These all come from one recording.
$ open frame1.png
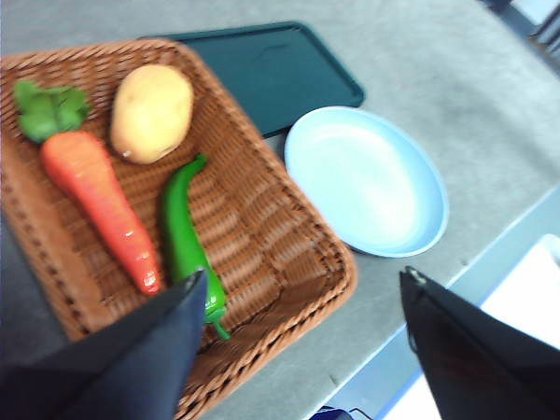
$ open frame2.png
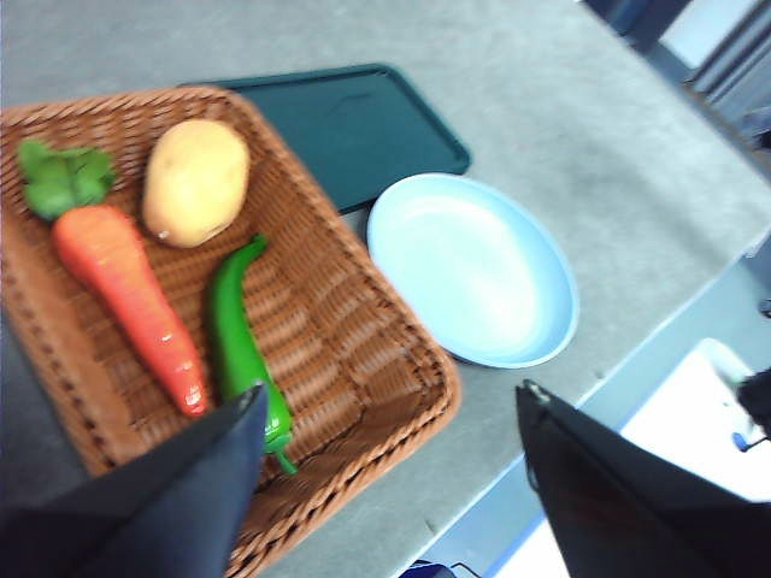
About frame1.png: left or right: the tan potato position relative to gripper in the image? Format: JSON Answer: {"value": "left"}
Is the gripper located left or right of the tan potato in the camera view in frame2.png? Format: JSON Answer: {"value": "right"}
